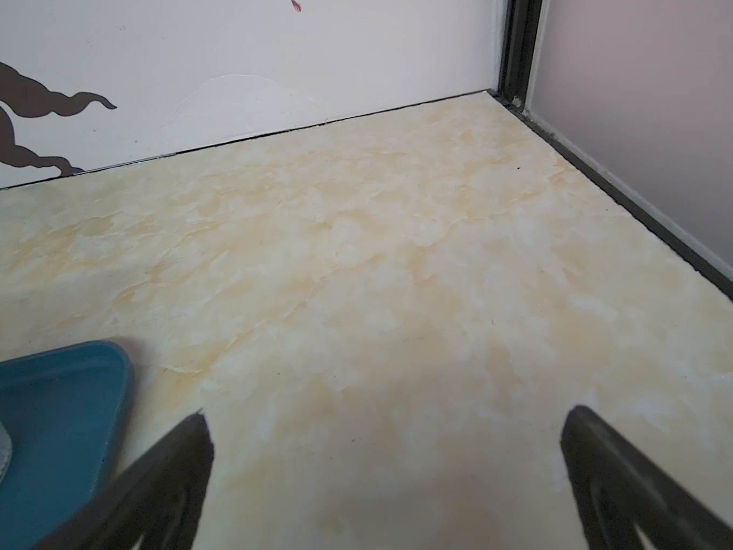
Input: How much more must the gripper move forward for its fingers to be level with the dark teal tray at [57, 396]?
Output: Around 8.0 cm
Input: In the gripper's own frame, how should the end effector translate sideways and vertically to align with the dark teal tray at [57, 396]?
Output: Left: 18.2 cm, down: 8.6 cm
